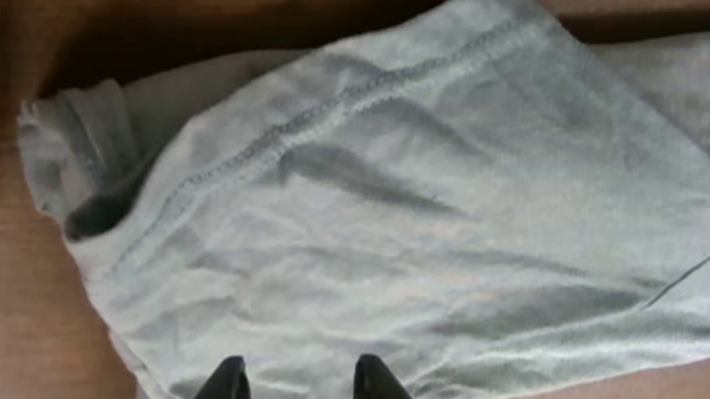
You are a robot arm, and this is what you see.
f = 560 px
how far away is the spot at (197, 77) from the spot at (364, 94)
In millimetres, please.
50 millimetres
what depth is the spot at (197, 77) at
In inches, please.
6.0 inches
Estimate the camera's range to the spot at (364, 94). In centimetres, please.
16.8 centimetres
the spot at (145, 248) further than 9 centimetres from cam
yes
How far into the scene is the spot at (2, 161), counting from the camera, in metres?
0.151 metres
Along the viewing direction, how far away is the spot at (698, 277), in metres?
0.262 metres
